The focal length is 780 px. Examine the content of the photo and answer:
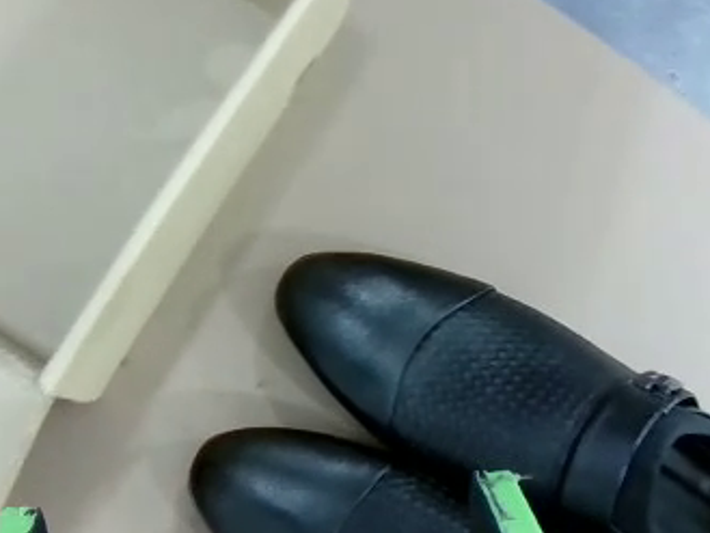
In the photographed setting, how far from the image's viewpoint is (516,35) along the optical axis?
41.1cm

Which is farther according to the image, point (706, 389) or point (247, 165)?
point (706, 389)

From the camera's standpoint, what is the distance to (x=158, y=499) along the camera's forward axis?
333mm

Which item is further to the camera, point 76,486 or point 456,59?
point 456,59

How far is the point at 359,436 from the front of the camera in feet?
1.16

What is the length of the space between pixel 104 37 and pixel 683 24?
1443 mm

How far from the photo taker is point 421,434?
0.31 metres

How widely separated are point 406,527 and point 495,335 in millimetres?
86

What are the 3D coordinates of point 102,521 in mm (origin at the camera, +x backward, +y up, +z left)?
(-326, -115, 110)

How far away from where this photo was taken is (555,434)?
29.5cm

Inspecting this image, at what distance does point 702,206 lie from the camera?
0.41m

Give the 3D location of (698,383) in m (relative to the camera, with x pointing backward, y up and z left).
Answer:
(-0.394, -0.062, -0.185)

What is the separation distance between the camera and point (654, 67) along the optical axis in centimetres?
146.2

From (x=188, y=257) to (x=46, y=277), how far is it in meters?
0.07

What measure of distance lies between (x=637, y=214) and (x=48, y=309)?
0.988 feet

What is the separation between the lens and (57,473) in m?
0.33

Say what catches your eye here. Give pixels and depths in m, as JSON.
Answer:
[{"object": "shoes", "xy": [482, 449], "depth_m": 0.301}]

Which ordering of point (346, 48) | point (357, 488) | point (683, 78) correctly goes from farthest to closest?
point (683, 78) → point (346, 48) → point (357, 488)
